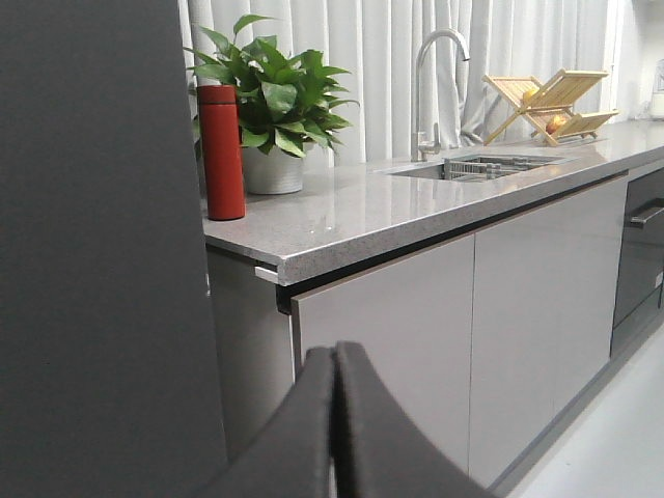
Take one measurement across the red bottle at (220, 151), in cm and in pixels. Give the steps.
Real size ≈ 6.8 cm
Edges: (203, 153), (241, 150)
Size in pixels = √((241 − 203)² + (153 − 150)²) = 38 px
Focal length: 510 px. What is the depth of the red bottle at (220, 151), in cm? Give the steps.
Distance from the camera = focal length × real size / size in pixels = 510 × 6.8 / 38 = 91.3 cm
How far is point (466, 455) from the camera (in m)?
1.197
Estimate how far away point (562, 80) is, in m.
2.124
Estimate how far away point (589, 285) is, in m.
1.676
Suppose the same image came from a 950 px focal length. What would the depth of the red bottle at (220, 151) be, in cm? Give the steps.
Distance from the camera = focal length × real size / size in pixels = 950 × 6.8 / 38 = 170.0 cm
